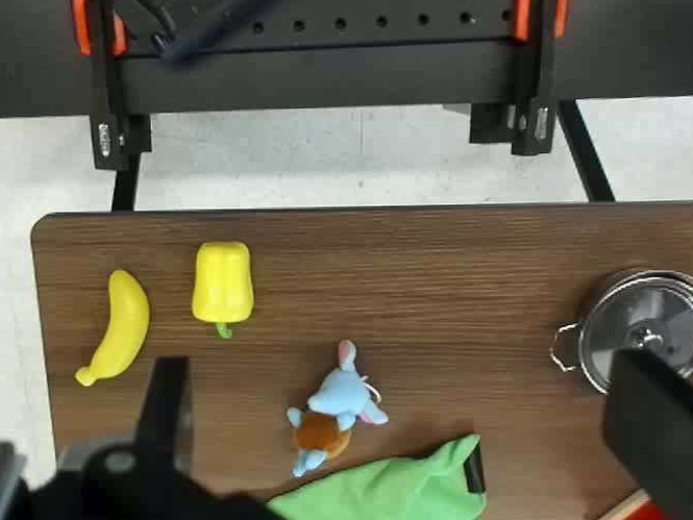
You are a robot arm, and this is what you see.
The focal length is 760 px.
Operator: Find the distance between the surface at (463,294) and the camera. Give it in millimeters. Roughly is fine. Digits only.
Robot: 612
Operator: how far away is the surface at (327,197) from the surface at (463,294)
Give it in millimeters. Roughly is fine. Digits only.
Robot: 753
Operator: What's the range from the camera to the surface at (610,107) in millimeters? Roughly is fine. Digits only.
Robot: 1386
Operator: Note to self: check how much farther the surface at (640,150) is from the camera than the surface at (483,322). Give it in millimeters. Roughly is fine. Digits only.
Robot: 792
Operator: Which object, the surface at (627,439) or the surface at (293,475), has more distance to the camera?
Robot: surface at (293,475)
Operator: how far is the surface at (610,107) from the surface at (293,475) in real life
Give it in millimeters. Roughly is fine. Digits only.
Robot: 998
Operator: What's the range from the camera to the surface at (327,197) in millimeters? Roughly is fine. Digits only.
Robot: 1341
